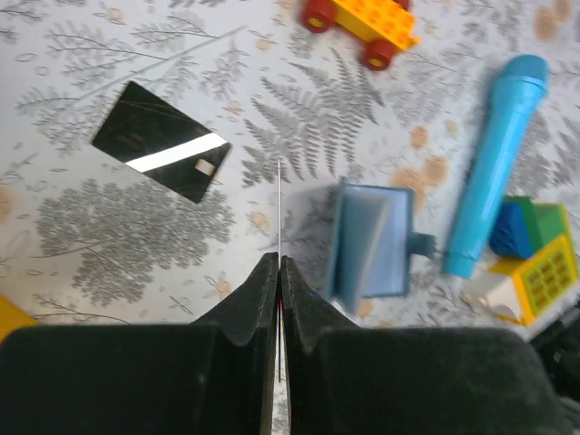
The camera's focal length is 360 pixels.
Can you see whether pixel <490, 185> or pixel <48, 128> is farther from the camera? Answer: pixel <490, 185>
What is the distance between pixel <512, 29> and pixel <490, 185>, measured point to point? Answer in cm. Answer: 19.1 cm
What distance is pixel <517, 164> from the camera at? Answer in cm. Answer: 41.3 cm
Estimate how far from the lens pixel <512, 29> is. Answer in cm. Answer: 40.0 cm
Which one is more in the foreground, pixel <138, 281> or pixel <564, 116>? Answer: pixel <138, 281>
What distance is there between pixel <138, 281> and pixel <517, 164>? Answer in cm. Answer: 41.7 cm
